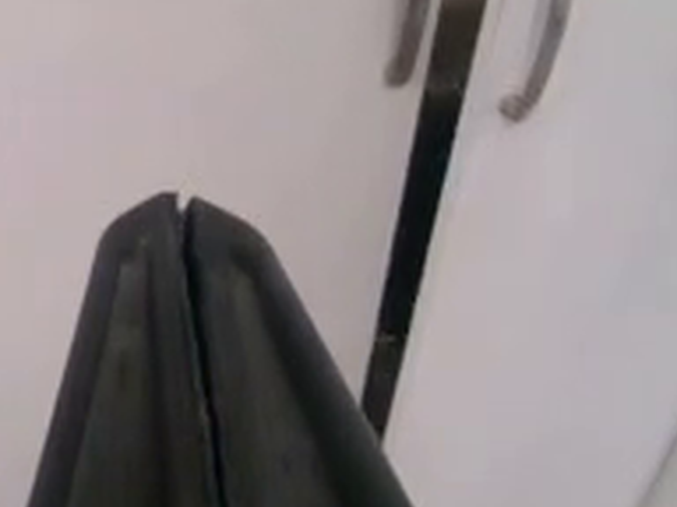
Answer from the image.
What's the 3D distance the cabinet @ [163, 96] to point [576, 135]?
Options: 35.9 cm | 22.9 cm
22.9 cm
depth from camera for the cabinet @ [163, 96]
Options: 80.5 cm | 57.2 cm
57.2 cm
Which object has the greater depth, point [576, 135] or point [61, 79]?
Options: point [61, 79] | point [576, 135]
point [576, 135]
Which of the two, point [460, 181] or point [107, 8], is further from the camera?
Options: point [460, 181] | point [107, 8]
point [460, 181]
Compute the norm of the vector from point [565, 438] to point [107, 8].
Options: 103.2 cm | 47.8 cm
47.8 cm
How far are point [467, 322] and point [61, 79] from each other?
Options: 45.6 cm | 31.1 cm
31.1 cm
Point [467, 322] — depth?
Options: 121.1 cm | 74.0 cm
74.0 cm
